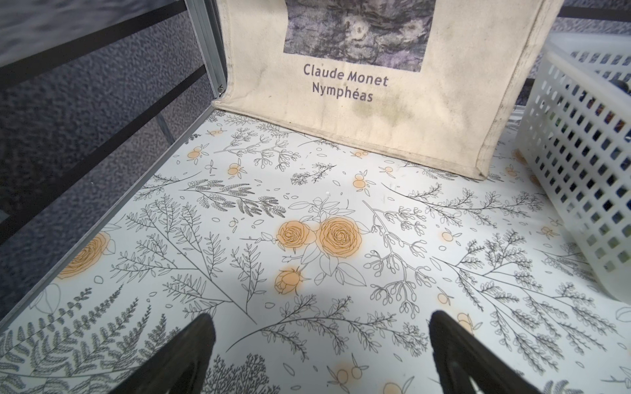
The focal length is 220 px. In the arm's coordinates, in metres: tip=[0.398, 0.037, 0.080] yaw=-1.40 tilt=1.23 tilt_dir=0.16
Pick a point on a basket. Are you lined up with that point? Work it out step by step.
Basket: at (580, 137)
Where the gripper would land if lowered straight down: (317, 353)
Offset right in the image ≈ 0.215 m
Offset up in the image ≈ 0.127 m
Image right, in the arm's axes = (cos(yaw), sin(yaw)) = (cos(-1.40), sin(-1.40)) = (0.170, -0.985)
Image up, in the arm's axes = (-sin(yaw), cos(yaw)) = (0.985, 0.170)
Move = offset right × image right + offset up × image up = 0.215 × (0.170, -0.985) + 0.127 × (0.985, 0.170) = (0.162, -0.190) m
New position = tip + move = (0.398, 0.037) + (0.162, -0.190) = (0.560, -0.153) m
Distance to move = √(0.162² + (-0.190)²) = 0.250 m
Lined up (within 0.02 m)? 0.250 ≥ 0.02, so no
